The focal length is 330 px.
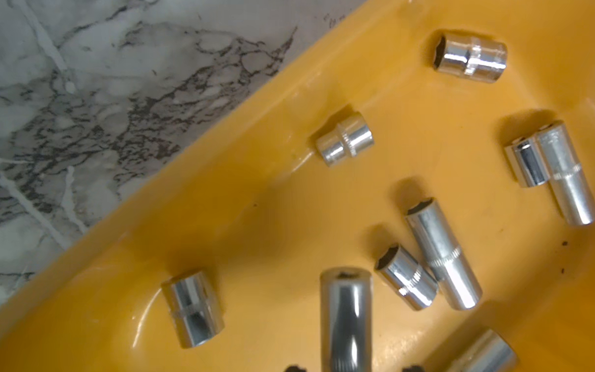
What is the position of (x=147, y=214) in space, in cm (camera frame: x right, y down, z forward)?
(-3.8, 0.7, 9.2)

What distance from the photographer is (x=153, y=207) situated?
0.298 ft

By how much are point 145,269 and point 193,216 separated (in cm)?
2.8

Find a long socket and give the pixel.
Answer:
[346, 343]

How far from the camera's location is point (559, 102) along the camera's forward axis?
133 mm

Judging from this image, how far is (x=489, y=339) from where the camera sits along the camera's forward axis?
139 mm

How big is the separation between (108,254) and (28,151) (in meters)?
0.08

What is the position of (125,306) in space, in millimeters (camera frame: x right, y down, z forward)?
(-65, 44, 137)

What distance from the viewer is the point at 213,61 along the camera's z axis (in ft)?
0.47

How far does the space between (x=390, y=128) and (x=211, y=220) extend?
83 mm

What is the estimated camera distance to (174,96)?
143mm

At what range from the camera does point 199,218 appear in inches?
5.23

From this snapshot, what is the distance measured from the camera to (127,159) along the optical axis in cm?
14.4

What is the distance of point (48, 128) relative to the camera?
0.14 m

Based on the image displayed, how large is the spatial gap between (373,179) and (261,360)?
0.290ft
